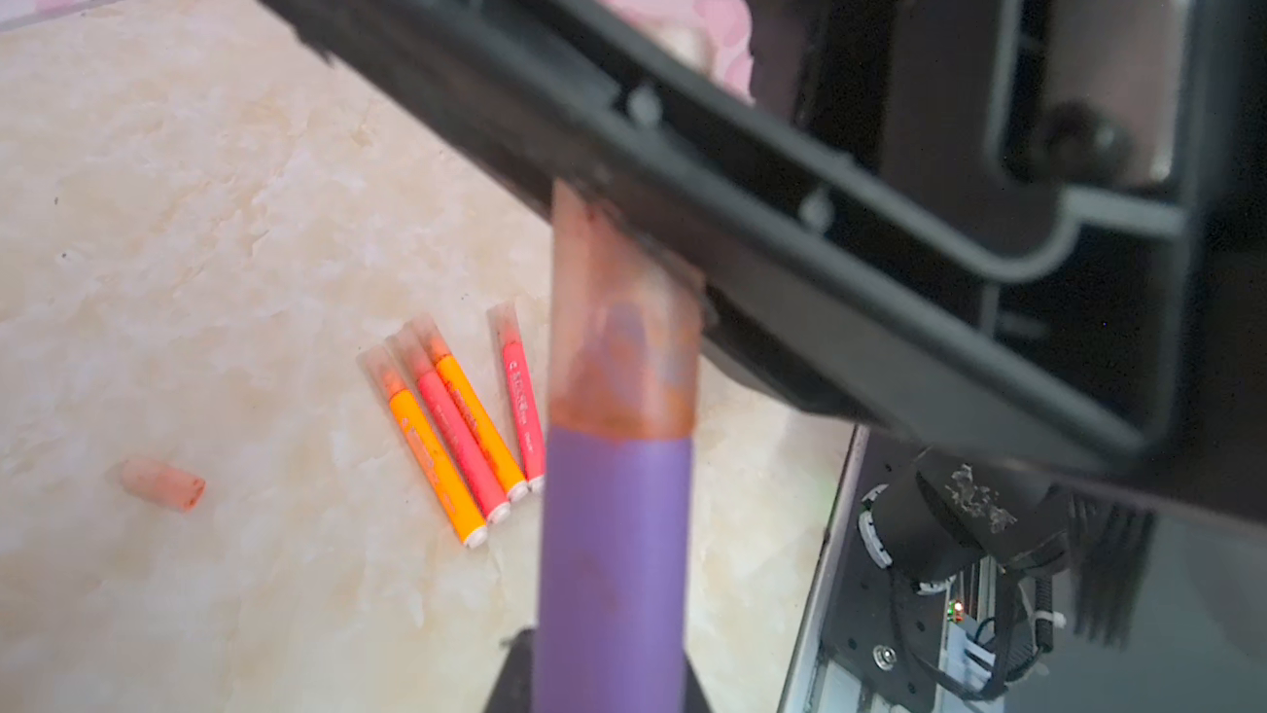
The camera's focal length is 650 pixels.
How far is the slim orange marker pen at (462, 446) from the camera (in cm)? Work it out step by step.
True span: about 13.6 cm
Edges: (399, 331), (501, 518)
Span in pixels = sqrt((501 - 399)^2 + (518 - 331)^2) = 213 px
Depth = focal length * true span / span in pixels = 650 * 13.6 / 213 = 41.5 cm
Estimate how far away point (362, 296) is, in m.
0.455
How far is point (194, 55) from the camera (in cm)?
55.3
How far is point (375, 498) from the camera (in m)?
0.370
